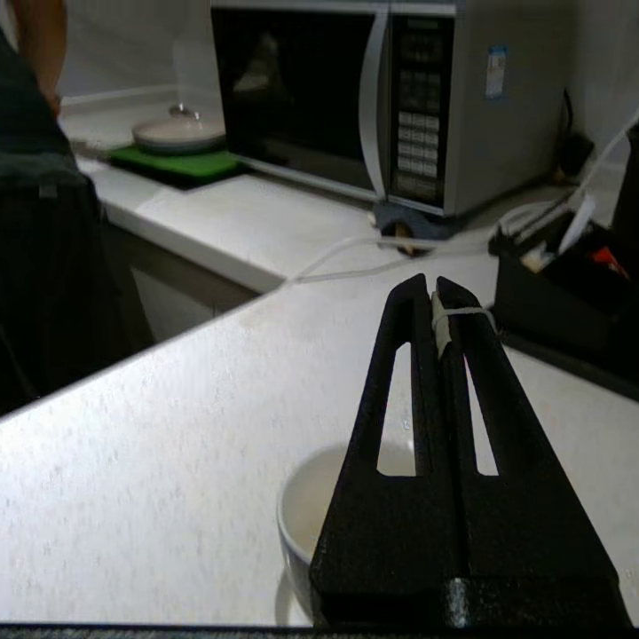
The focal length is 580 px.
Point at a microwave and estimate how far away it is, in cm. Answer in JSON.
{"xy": [394, 96], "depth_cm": 75.3}
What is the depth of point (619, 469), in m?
0.438
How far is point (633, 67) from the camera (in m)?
0.873
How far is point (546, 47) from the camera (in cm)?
84.5
